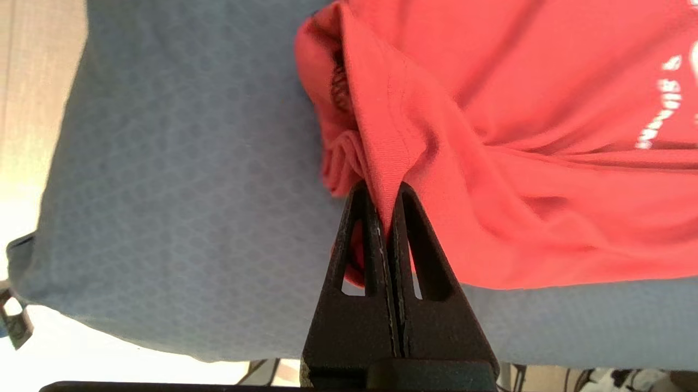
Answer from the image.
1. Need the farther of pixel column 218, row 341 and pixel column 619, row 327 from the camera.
pixel column 619, row 327
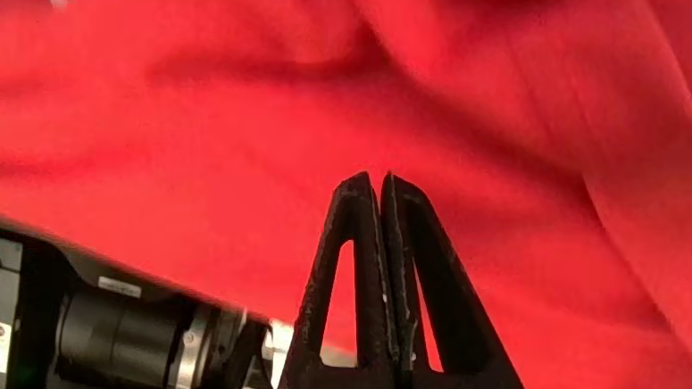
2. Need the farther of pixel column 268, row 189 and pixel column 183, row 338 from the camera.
pixel column 183, row 338
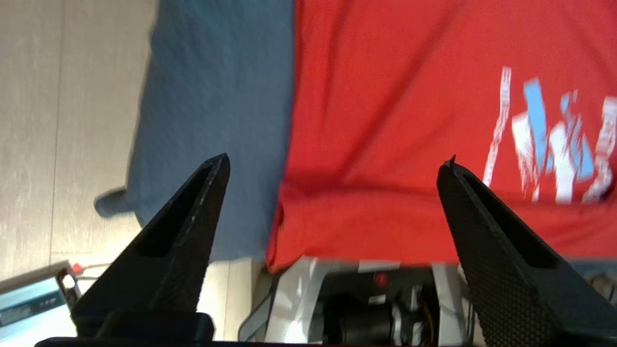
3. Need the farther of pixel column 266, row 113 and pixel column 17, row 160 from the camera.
pixel column 17, row 160
